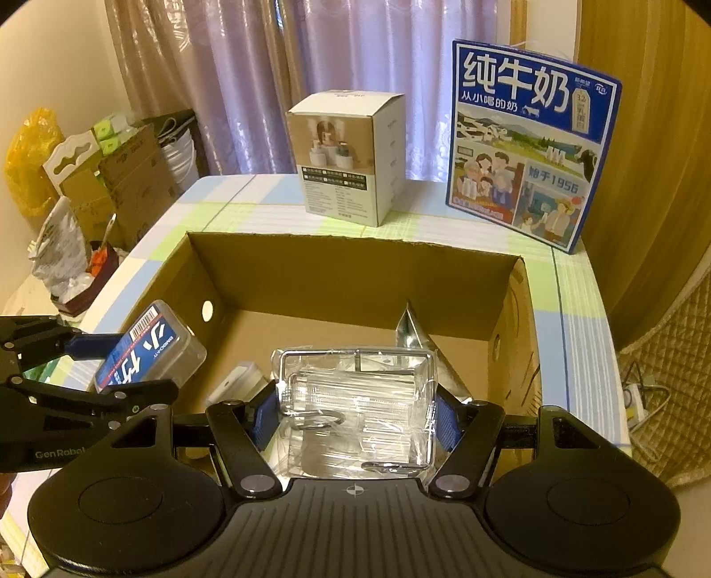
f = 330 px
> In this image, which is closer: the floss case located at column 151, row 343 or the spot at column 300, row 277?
the floss case located at column 151, row 343
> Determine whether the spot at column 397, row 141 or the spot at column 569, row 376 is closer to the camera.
the spot at column 569, row 376
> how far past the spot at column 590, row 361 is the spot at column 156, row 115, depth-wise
approx. 0.951 m
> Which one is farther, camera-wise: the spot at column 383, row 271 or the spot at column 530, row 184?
the spot at column 530, row 184
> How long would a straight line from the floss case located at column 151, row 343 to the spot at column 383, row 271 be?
approx. 0.195 m
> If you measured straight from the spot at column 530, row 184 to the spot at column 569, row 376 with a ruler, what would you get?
approx. 0.250 m
